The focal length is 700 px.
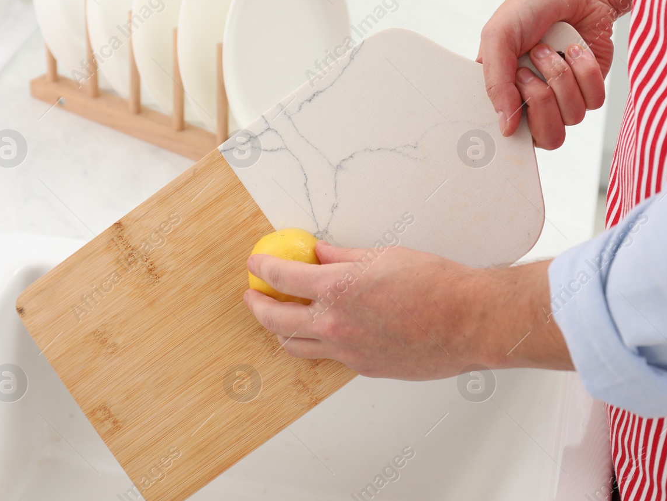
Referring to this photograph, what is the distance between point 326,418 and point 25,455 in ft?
1.12

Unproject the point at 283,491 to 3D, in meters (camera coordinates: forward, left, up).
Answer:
(0.83, 0.06, -0.28)

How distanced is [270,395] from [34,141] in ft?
2.63

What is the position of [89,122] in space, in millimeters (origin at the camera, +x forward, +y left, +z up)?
(1257, 427, 225)

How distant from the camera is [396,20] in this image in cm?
143

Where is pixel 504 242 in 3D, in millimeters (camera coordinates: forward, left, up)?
(636, -156, 7)

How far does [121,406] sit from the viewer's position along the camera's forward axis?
0.64 m

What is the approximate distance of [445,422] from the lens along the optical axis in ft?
2.60

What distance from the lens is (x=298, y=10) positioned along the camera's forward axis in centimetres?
109

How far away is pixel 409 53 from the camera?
64 centimetres

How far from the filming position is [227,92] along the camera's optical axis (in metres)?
1.03

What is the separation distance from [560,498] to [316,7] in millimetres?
817

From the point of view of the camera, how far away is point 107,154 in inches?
47.5

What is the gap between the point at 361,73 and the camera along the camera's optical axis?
64cm

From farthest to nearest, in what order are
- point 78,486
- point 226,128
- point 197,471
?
point 226,128 → point 78,486 → point 197,471

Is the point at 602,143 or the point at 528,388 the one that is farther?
the point at 602,143

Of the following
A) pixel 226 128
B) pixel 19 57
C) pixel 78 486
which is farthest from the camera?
pixel 19 57

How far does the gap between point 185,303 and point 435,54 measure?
322 mm

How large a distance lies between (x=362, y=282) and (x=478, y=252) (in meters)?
0.15

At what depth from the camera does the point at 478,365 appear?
0.53 metres

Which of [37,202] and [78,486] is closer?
[78,486]

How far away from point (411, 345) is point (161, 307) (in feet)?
0.80

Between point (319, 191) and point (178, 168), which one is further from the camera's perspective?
point (178, 168)
